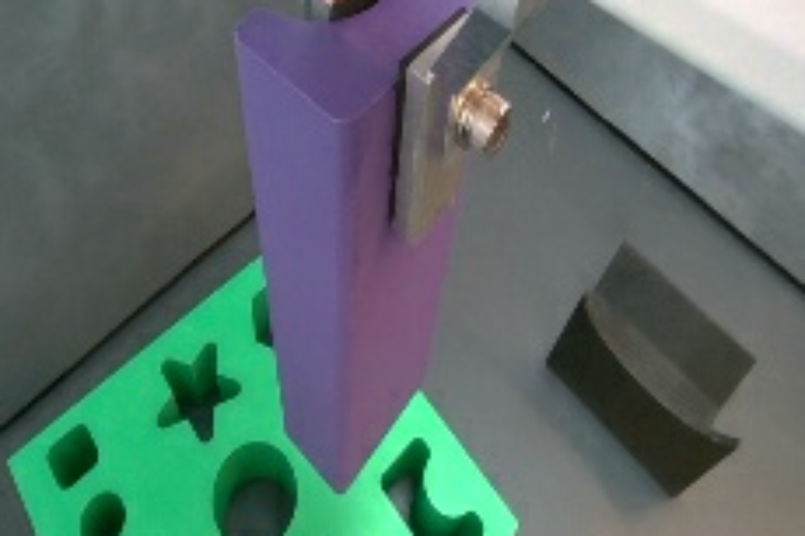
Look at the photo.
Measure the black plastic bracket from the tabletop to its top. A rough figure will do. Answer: It's 6 cm tall.
